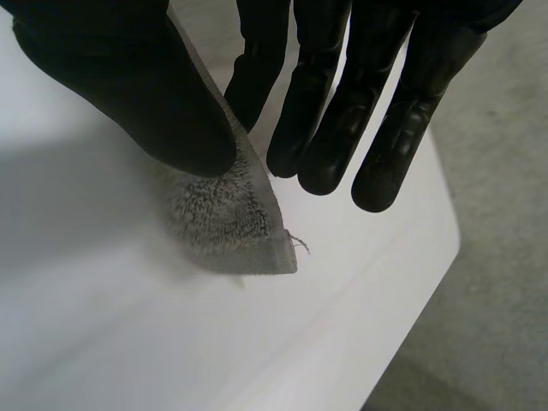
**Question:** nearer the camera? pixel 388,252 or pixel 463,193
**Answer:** The nearer one is pixel 388,252.

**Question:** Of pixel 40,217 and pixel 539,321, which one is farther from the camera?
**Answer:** Probably pixel 539,321.

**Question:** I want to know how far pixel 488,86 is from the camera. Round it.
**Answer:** It's 0.57 meters away.

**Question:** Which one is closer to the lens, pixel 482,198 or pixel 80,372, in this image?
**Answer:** Pixel 80,372 is the nearer one.

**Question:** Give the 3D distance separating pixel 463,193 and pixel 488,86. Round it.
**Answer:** Best guess: 0.20 meters.

